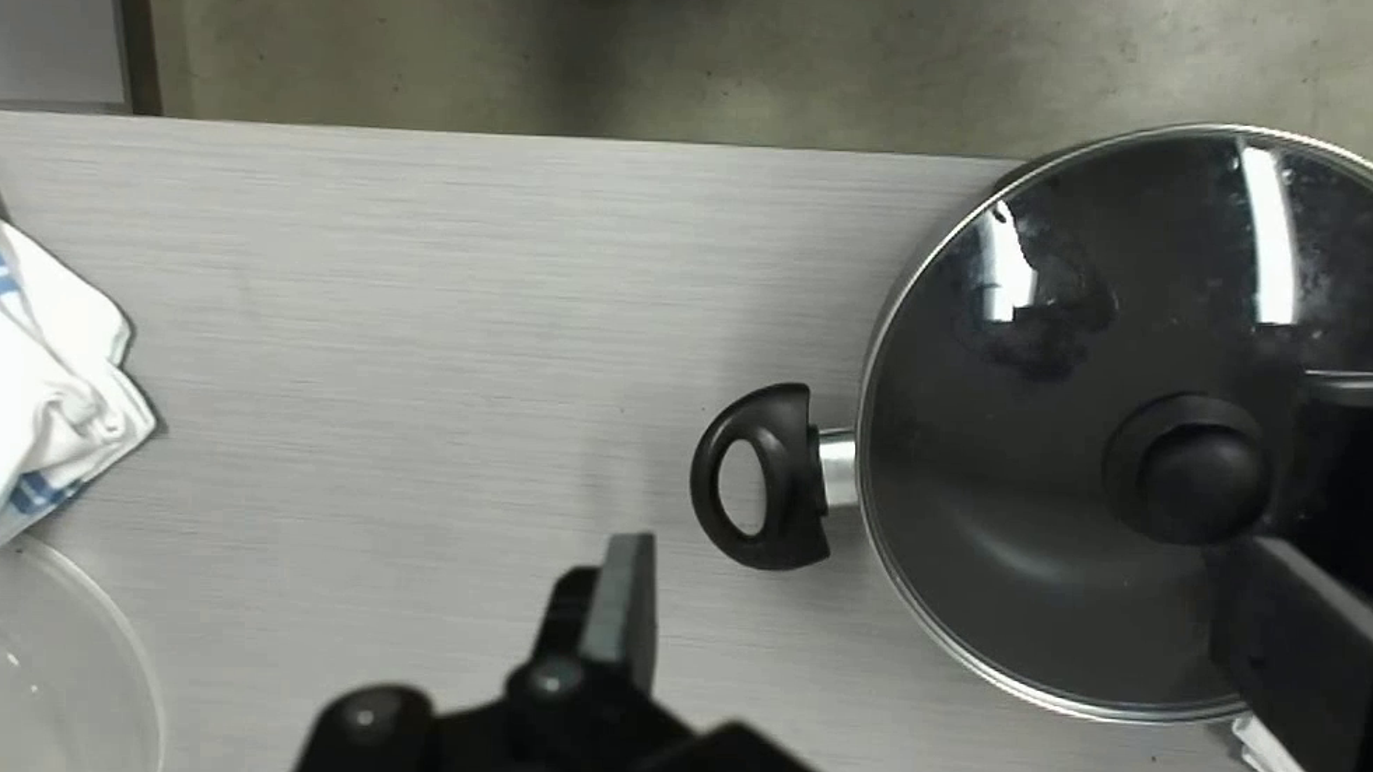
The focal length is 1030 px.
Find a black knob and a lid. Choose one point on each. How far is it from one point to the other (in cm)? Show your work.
Black knob: at (1188, 470), depth ≈ 37.0 cm
Lid: at (1188, 361), depth ≈ 39.3 cm
Difference in the image plane ≈ 4.3 cm
Depth difference = 39.3 - 37.0 = 2.3 cm
Distance = √(difference in the image plane² + depth difference²) = √(4.3² + 2.3²) = 4.9 cm
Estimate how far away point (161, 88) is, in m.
1.447
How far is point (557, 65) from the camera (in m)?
1.372
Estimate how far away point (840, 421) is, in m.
0.535
